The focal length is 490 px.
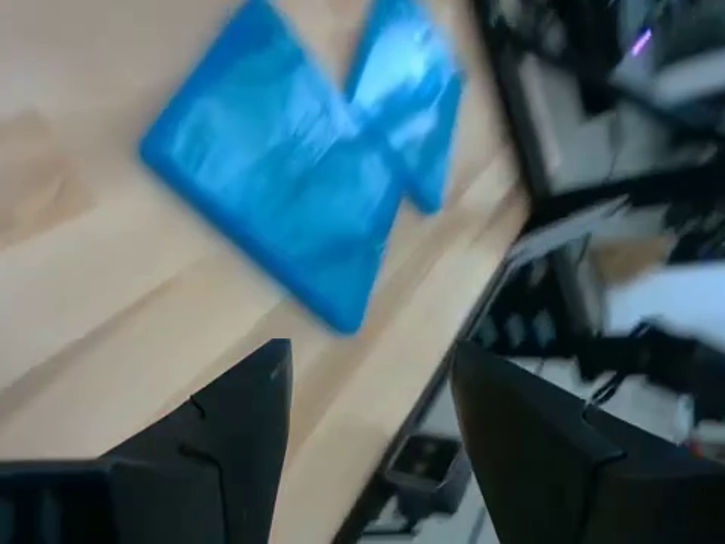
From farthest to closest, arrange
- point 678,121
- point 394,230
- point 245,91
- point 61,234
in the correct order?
1. point 678,121
2. point 394,230
3. point 245,91
4. point 61,234

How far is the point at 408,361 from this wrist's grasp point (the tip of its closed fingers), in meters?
0.299

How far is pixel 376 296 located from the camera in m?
0.374

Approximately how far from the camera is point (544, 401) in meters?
0.077

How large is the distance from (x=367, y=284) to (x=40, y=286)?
0.690 ft

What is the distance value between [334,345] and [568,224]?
1.282ft

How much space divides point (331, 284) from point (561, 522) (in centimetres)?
25.7

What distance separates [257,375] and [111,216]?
168 mm

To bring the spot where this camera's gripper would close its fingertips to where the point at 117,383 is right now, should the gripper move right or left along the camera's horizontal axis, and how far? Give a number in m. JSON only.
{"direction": "left", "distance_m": 0.113}

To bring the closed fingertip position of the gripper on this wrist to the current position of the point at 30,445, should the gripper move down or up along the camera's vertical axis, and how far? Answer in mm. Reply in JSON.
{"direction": "down", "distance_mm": 48}

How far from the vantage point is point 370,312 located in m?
0.366

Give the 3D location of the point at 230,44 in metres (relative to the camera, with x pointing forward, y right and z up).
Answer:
(0.272, -0.075, 0.129)

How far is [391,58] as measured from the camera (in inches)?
15.86

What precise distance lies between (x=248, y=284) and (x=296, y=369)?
0.208ft

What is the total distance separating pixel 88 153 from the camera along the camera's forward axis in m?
0.208

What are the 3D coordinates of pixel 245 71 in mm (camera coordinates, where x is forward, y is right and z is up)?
(275, -67, 114)

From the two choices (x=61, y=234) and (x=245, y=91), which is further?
(x=245, y=91)

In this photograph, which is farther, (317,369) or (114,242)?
(317,369)

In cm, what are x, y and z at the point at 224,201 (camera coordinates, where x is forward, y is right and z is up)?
(25.4, -7.3, 3.7)

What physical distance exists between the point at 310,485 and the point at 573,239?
1.472 feet

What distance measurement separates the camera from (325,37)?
1.145 ft

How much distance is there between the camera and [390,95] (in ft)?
1.297

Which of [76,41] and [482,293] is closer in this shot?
[76,41]

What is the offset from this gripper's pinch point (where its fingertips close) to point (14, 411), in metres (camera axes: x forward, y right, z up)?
(0.068, -0.137, -0.034)

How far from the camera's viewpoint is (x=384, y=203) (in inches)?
14.75

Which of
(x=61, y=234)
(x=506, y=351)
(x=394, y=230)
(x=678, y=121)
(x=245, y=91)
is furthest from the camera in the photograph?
(x=506, y=351)

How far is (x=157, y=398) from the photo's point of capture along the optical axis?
226 mm
